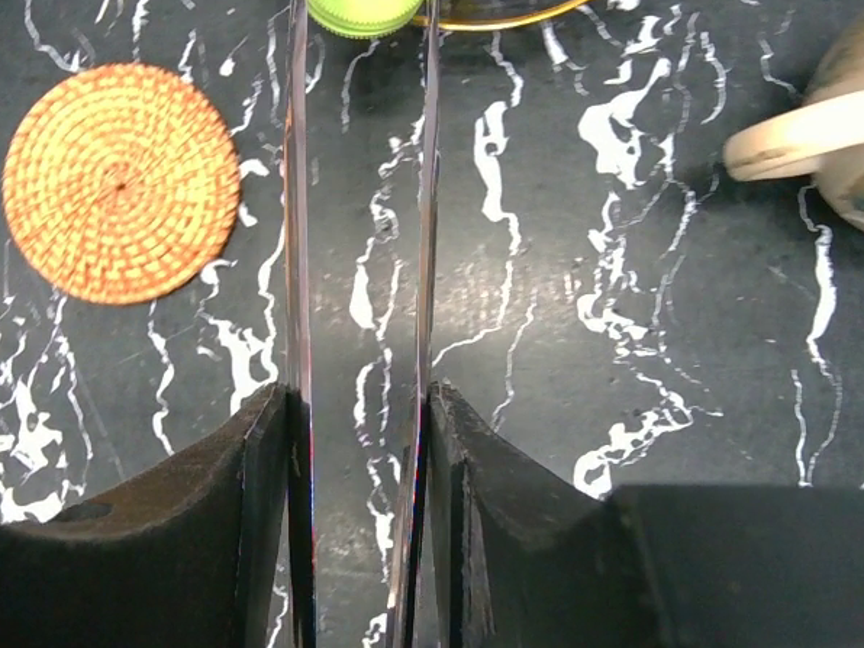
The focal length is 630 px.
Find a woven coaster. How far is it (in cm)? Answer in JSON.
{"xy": [122, 168], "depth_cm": 27.7}
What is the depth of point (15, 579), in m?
0.043
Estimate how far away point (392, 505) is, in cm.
27.3
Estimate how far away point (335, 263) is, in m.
0.277
